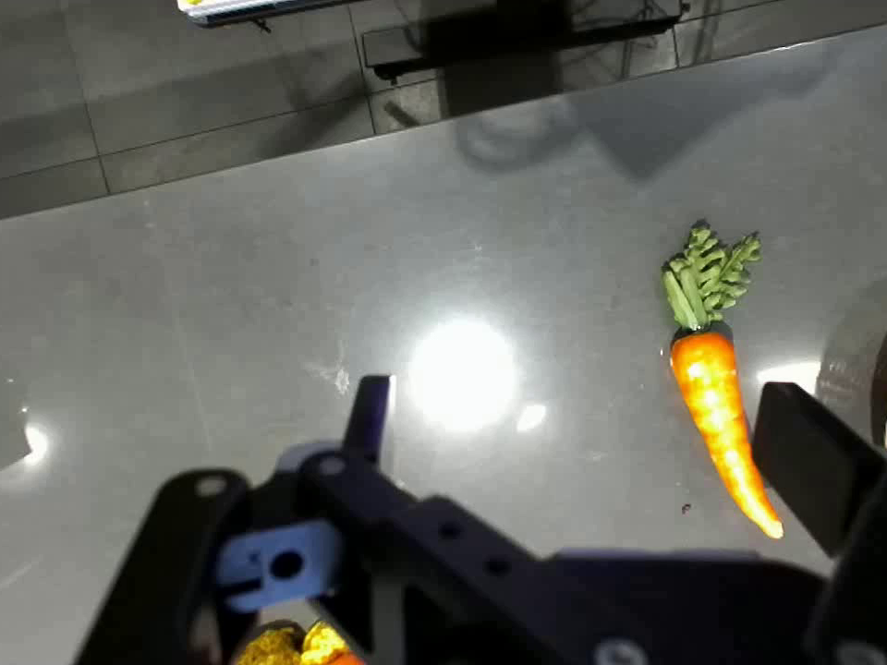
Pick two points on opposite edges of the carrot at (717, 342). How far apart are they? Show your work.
Actual size ≈ 17.9 cm
Edges: (708, 227), (730, 494)
Size in pixels = √((730 - 708)² + (494 - 227)²) = 268 px
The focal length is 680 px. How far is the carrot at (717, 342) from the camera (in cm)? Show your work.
Distance = focal length × actual size / size in pixels = 680 × 17.9 / 268 = 45.4 cm
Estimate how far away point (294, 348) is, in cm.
51.9
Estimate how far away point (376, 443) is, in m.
0.13
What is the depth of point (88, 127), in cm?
132.5
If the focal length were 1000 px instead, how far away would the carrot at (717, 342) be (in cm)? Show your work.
Distance = focal length × actual size / size in pixels = 1000 × 17.9 / 268 = 66.8 cm
